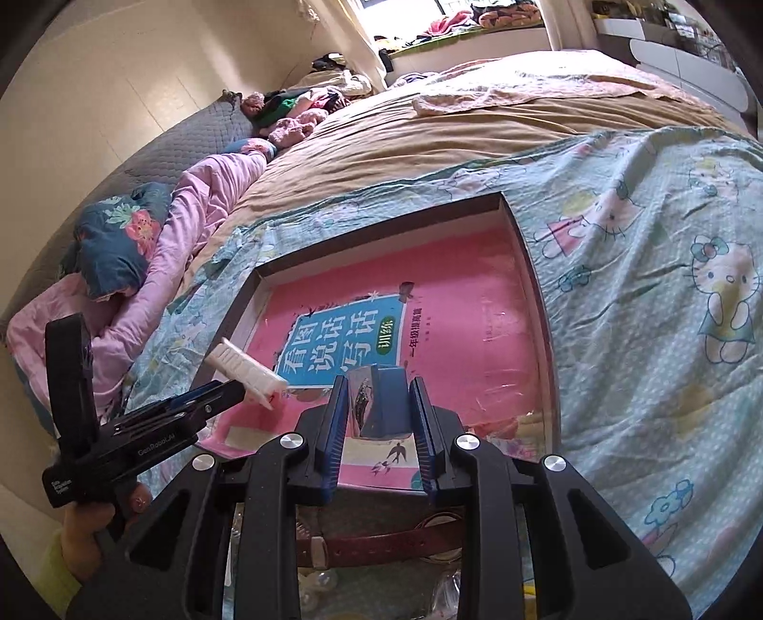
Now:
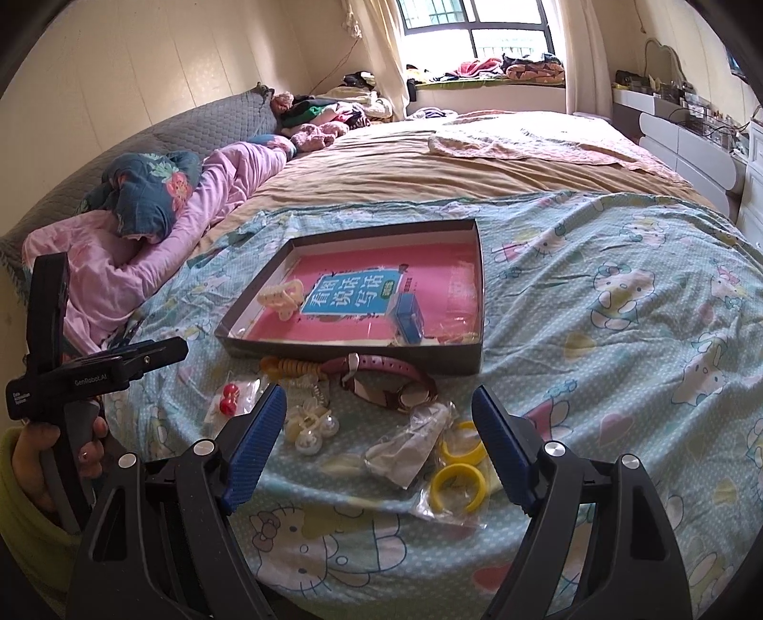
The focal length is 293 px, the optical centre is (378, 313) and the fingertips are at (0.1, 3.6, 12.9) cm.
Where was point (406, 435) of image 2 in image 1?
[438, 618]
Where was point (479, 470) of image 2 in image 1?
out of view
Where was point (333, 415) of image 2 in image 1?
[325, 570]
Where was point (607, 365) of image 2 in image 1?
[730, 438]
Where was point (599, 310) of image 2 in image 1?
[712, 331]
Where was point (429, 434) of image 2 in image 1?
out of view
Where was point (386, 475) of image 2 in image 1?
out of view
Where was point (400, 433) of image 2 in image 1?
[431, 613]
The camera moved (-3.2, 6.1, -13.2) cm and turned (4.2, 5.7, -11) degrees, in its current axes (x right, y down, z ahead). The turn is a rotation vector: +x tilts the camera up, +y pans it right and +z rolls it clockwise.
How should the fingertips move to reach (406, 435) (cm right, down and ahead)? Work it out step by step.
In image 1: (438, 618)
Lens distortion: too large to triangulate
Estimated depth ≈ 19.3 cm
Right of the camera ≈ 1.9 cm
Down from the camera ≈ 8.6 cm
Offset = (right, down, depth) − fingertips = (1.9, 8.6, 19.3) − (0.1, 3.6, 12.9) = (1.8, 5.0, 6.4) cm
Between the fingers? no
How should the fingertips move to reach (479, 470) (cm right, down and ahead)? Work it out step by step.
In image 1: out of view, so can't triangulate
Estimated depth ≈ 16.2 cm
Right of the camera ≈ 6.5 cm
Down from the camera ≈ 10.2 cm
Offset = (right, down, depth) − fingertips = (6.5, 10.2, 16.2) − (0.1, 3.6, 12.9) = (6.4, 6.6, 3.3) cm
Between the fingers? no
